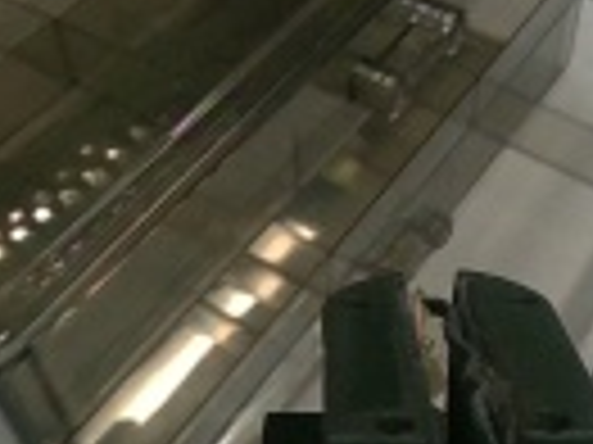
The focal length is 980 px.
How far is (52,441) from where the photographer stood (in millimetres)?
168

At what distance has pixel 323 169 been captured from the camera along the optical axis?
0.707 feet

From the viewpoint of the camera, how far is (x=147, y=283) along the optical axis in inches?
6.94

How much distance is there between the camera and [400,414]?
0.255ft

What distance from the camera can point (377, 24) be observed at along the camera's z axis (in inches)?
8.22

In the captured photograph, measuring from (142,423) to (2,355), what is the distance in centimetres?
4.9

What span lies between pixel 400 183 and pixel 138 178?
0.094 metres

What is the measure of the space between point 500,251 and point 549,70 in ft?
0.217

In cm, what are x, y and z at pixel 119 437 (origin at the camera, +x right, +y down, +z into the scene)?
(-3.4, 4.2, 18.7)

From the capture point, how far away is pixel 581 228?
29.6cm

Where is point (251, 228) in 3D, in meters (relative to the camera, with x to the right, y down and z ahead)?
(-0.009, 0.002, 0.200)

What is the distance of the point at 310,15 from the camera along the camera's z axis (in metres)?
0.202

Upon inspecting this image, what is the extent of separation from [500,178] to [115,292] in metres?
0.174

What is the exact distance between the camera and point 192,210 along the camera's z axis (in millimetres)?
179

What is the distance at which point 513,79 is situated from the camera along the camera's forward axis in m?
0.295

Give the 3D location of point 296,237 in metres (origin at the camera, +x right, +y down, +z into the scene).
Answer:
(0.000, 0.004, 0.217)
